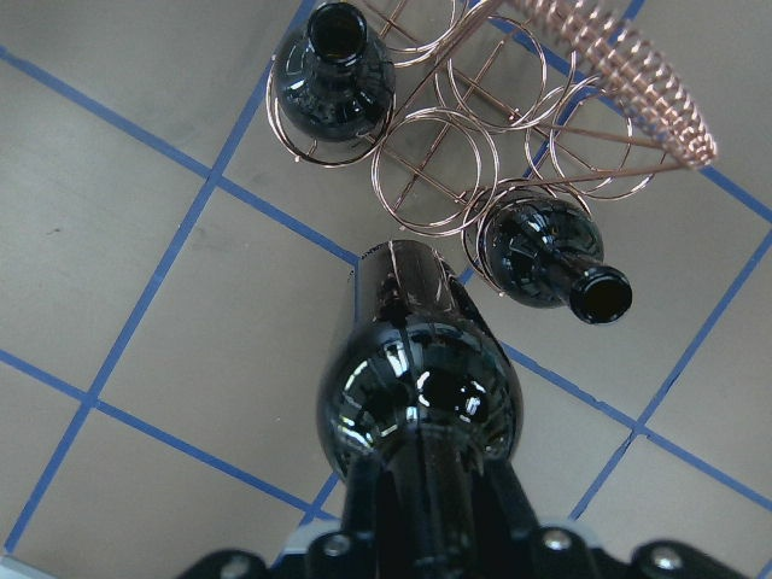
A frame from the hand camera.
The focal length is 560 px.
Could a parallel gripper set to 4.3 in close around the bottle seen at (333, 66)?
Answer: yep
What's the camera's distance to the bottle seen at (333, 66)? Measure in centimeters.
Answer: around 24.0 cm
